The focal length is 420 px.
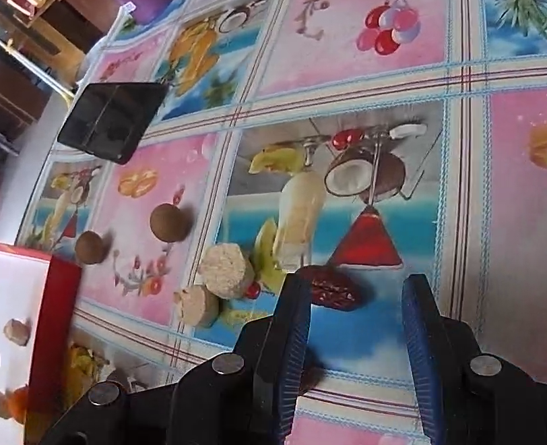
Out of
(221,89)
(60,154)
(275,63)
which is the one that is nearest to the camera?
(275,63)

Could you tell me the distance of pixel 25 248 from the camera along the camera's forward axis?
0.319 metres

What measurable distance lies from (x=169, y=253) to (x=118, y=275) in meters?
0.056

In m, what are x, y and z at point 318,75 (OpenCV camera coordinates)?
(0.026, -0.088, 0.236)

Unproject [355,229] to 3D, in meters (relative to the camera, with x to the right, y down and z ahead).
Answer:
(0.037, 0.003, 0.184)

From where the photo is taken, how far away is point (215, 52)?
1.044 feet

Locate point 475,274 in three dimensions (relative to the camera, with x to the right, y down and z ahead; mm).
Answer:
(76, 21, 145)

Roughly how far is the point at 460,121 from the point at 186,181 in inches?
6.87

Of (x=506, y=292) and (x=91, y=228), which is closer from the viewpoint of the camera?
(x=506, y=292)

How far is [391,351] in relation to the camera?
155 mm

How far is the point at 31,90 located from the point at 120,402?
160.26 inches

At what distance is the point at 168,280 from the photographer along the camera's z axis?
247 mm

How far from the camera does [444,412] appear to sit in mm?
70

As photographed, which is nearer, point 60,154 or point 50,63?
point 60,154

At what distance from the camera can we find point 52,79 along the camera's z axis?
7.003ft

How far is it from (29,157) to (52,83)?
3.762ft

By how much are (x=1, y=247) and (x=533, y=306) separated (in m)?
0.459

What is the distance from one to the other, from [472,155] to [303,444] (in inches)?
5.73

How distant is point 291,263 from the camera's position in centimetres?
19.8

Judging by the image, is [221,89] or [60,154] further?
[60,154]

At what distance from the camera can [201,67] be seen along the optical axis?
0.319m

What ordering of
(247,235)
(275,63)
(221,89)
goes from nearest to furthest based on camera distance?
(247,235) < (275,63) < (221,89)

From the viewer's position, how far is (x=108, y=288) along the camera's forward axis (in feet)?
0.930
